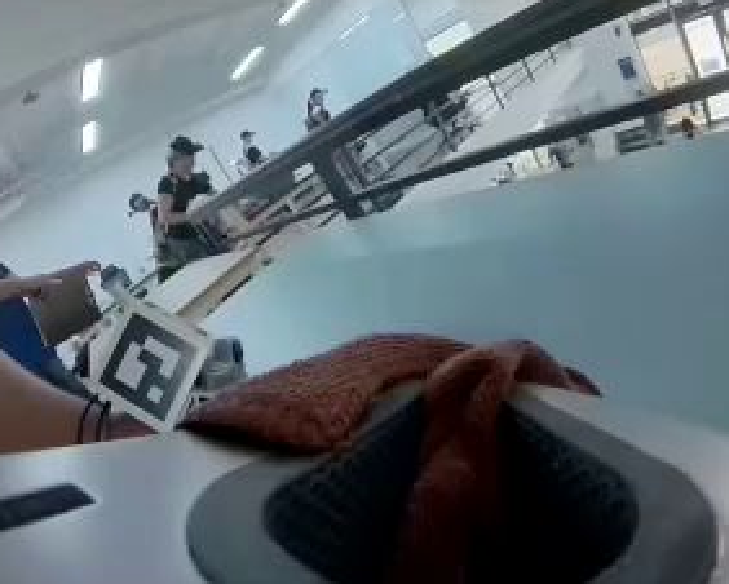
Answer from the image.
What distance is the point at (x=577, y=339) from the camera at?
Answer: around 0.32 m
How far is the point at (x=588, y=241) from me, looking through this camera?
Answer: around 0.40 m
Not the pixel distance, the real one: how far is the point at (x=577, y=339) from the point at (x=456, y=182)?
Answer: around 3.62 m
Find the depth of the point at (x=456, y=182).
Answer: around 3.69 m
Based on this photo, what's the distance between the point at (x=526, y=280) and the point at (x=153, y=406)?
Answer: around 0.37 m
